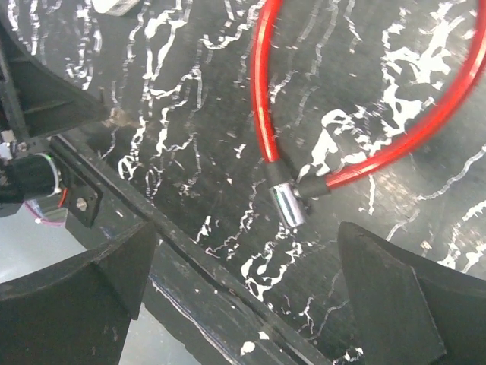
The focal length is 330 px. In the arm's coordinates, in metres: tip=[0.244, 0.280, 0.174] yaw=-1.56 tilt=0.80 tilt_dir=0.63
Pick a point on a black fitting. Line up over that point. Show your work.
Black fitting: pixel (313, 188)
Spot straight below the gripper: (333, 166)
Offset right in the picture ≈ -0.013 m
Offset up in the picture ≈ -0.018 m
Picture right, in the arm's axes = (cos(yaw), sin(yaw)) = (cos(-1.56), sin(-1.56)) = (0.011, -1.000)
Picture up, in the arm's axes = (-sin(yaw), cos(yaw)) = (1.000, 0.011)
Move = offset right * picture right + offset up * picture up = -0.013 * (0.011, -1.000) + (-0.018) * (1.000, 0.011) = (-0.018, 0.013) m
New position = tip + move = (0.244, 0.280) + (-0.018, 0.013) = (0.226, 0.293) m
Distance to move = sqrt((-0.018)^2 + 0.013^2) = 0.022 m
Lined up before the move (within 0.02 m)? 0.022 >= 0.02, so no
